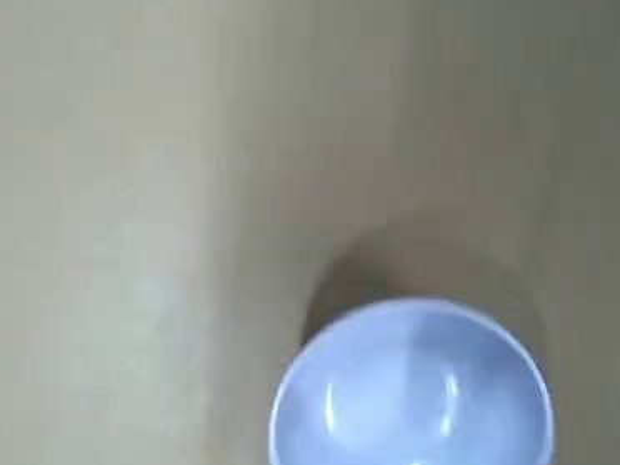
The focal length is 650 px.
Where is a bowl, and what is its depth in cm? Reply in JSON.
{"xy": [412, 402], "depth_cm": 35.3}
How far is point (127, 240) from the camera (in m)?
0.34
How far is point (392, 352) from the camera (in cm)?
34.8
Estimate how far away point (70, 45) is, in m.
0.32
